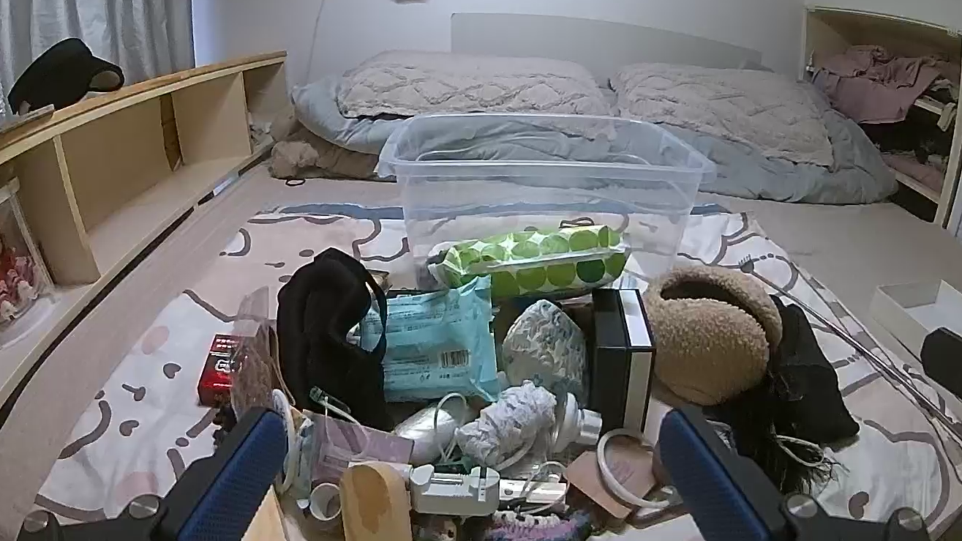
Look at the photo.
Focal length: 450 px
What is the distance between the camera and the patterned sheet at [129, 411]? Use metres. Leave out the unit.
0.345
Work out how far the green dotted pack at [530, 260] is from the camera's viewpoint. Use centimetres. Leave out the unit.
38.9
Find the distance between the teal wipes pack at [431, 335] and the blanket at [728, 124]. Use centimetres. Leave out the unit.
107.7
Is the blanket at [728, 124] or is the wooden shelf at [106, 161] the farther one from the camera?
blanket
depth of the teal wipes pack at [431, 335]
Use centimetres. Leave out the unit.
37.0
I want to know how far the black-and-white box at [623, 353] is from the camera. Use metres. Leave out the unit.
0.332
